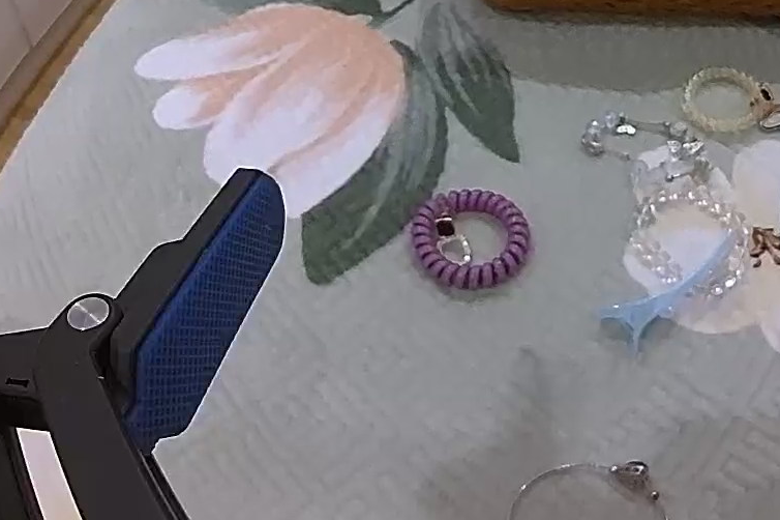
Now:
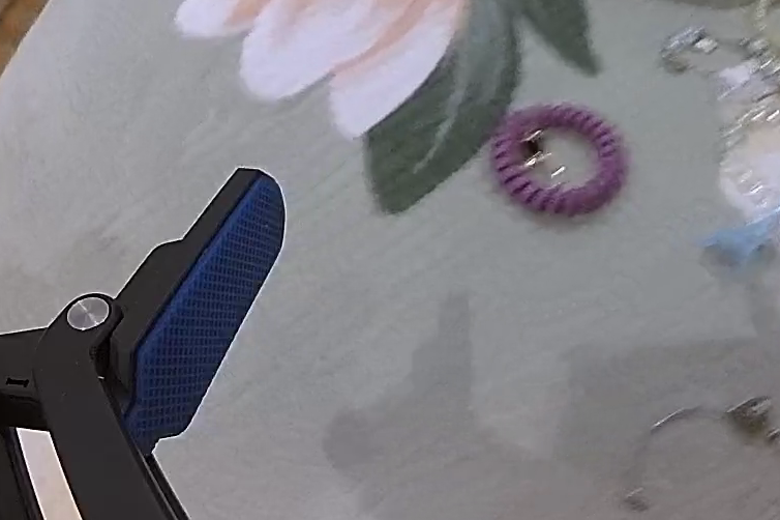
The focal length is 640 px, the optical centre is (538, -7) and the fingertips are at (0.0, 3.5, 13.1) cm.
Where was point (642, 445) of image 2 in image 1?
[522, 496]
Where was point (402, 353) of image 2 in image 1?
[317, 407]
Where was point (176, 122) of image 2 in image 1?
[151, 203]
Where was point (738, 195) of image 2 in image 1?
[642, 270]
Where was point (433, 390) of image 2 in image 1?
[341, 437]
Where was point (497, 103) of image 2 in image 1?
[423, 187]
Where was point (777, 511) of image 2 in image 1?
out of view
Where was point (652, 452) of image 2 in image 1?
[532, 503]
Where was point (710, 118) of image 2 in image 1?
[622, 199]
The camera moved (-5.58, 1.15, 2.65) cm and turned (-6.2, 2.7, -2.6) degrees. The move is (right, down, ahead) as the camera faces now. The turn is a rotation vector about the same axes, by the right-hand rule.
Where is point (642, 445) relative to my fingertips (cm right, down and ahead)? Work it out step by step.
In image 1: (522, 496)
Lens distortion: too large to triangulate
Depth by eye ~ 16.8 cm
Right of the camera ~ 3.4 cm
Down from the camera ~ 14.7 cm
From the fingertips = (right, down, depth) - fingertips = (3.4, 14.7, 16.8) - (0.0, 3.5, 13.1) = (3.4, 11.2, 3.7) cm
Between the fingers? no
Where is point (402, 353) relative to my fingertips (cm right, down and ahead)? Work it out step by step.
In image 1: (317, 407)
Lens distortion: too large to triangulate
Depth by eye ~ 18.2 cm
Right of the camera ~ -4.4 cm
Down from the camera ~ 11.8 cm
From the fingertips = (right, down, depth) - fingertips = (-4.4, 11.8, 18.2) - (0.0, 3.5, 13.1) = (-4.4, 8.3, 5.1) cm
Between the fingers? no
